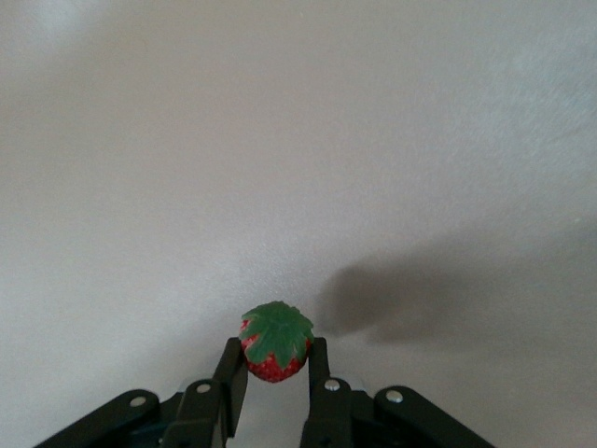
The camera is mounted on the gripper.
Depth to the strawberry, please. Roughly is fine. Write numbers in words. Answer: six inches
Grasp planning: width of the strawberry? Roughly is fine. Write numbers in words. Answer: one inch
